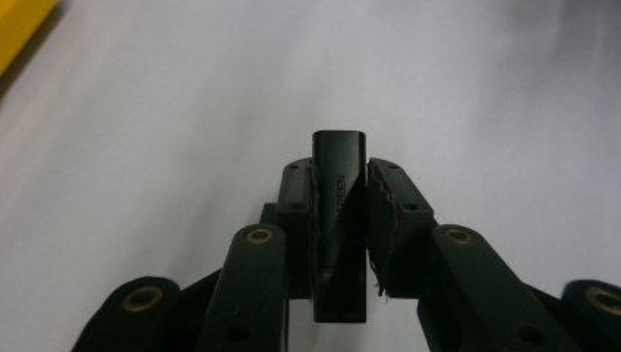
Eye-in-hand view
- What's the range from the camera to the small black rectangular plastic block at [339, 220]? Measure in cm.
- about 9.0 centimeters
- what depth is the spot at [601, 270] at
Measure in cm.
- about 13.1 centimeters
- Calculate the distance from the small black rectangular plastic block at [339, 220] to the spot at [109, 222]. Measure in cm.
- about 10.9 centimeters
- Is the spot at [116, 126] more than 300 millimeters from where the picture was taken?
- no
